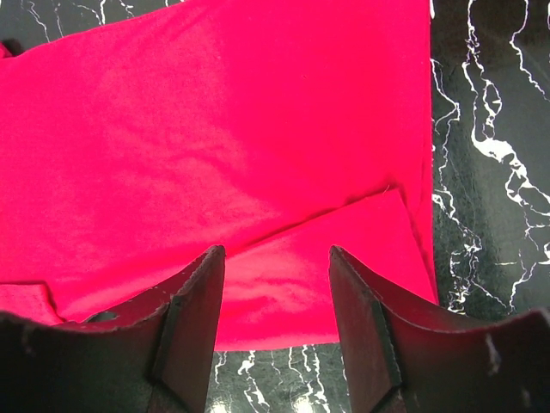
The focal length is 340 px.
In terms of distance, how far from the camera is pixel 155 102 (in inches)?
12.01

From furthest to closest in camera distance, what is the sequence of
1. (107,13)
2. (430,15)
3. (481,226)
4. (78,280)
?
(78,280) → (107,13) → (481,226) → (430,15)

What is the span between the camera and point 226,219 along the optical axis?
0.31 meters

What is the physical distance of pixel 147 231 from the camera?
1.093ft

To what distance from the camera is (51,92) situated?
0.32 metres

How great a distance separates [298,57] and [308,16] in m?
0.03

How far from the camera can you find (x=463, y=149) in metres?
0.26

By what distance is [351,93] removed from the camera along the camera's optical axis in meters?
0.27

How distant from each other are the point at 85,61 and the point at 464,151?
0.34 m

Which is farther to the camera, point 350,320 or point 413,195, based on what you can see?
point 413,195

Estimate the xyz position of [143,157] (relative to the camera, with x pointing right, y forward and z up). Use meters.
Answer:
(-0.129, 0.319, 0.050)

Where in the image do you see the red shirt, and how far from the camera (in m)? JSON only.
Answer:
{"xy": [216, 129], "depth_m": 0.298}

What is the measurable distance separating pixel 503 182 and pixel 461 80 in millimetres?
86

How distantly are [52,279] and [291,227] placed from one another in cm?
27.8

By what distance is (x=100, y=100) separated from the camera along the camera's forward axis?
316 millimetres

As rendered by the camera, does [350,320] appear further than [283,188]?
No

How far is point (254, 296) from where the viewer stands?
0.32 metres

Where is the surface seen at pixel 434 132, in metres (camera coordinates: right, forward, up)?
(0.123, 0.264, 0.062)
